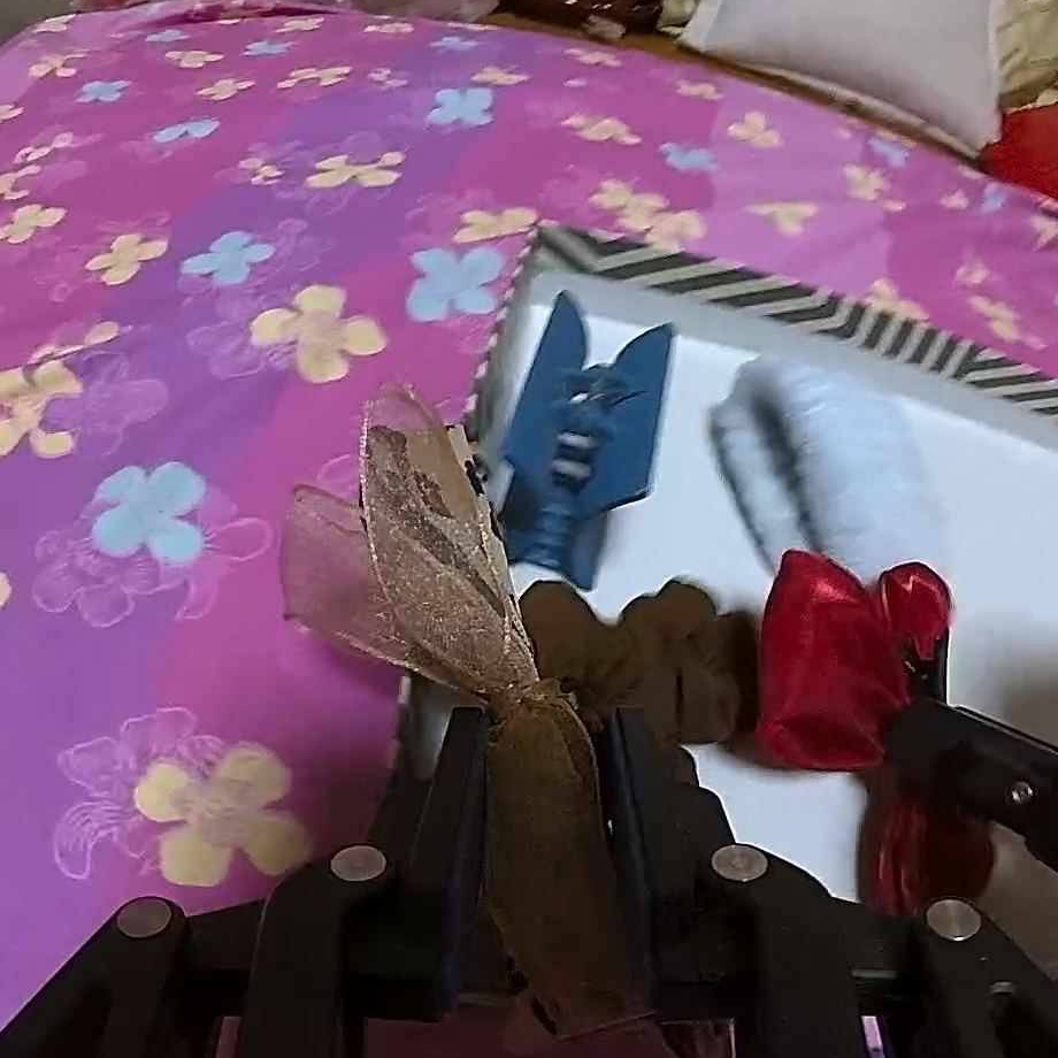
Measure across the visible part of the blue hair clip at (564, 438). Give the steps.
Actual span ~ 3.3 cm
Edge pixels: (512, 422), (651, 465)
Span in pixels = sqrt((651 - 512)**2 + (465 - 422)**2) = 145 px
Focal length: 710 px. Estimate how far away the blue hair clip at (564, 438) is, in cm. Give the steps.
Depth = focal length * actual span / span in pixels = 710 * 3.3 / 145 = 16.2 cm
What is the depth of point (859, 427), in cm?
19.0
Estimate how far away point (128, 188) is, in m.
0.28
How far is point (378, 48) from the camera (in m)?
0.42
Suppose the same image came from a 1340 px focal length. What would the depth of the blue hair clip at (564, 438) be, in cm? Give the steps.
Depth = focal length * actual span / span in pixels = 1340 * 3.3 / 145 = 30.5 cm
